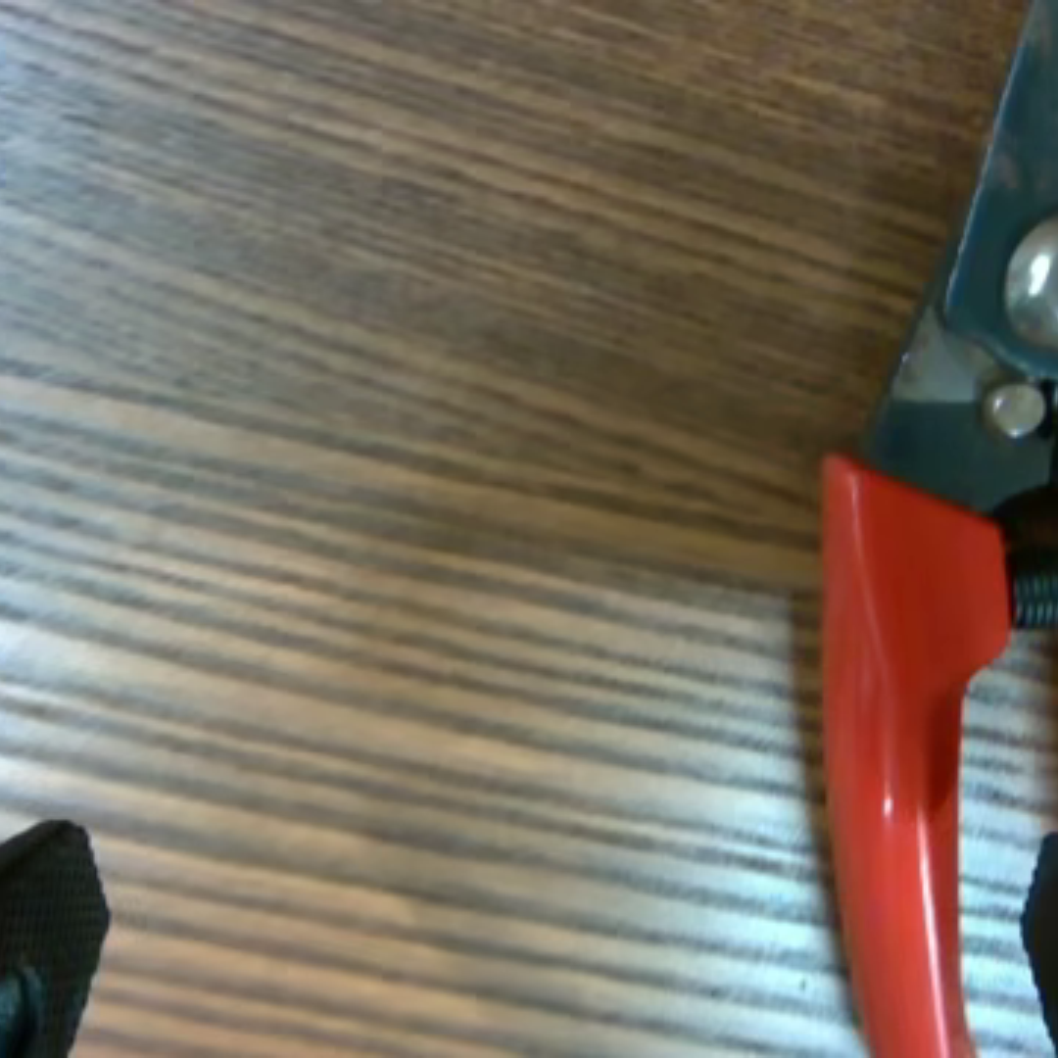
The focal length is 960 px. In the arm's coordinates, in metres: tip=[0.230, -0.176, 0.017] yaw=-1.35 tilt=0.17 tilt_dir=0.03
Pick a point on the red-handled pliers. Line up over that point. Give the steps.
Red-handled pliers: at (1056, 398)
Where the gripper would land: (553, 729)
Offset right in the image ~ 0.053 m
Offset up in the image ~ 0.044 m
Image right, in the arm's axes = (cos(yaw), sin(yaw)) = (cos(-1.35), sin(-1.35)) = (0.219, -0.976)
Image up, in the arm's axes = (-sin(yaw), cos(yaw)) = (0.976, 0.219)
Move = offset right * image right + offset up * image up = 0.053 * (0.219, -0.976) + 0.044 * (0.976, 0.219) = (0.055, -0.042) m
New position = tip + move = (0.230, -0.176) + (0.055, -0.042) = (0.285, -0.218) m
Length of the move = sqrt(0.055**2 + (-0.042)**2) = 0.069 m
Lined up already (within 0.02 m)? 0.069 >= 0.02, so no
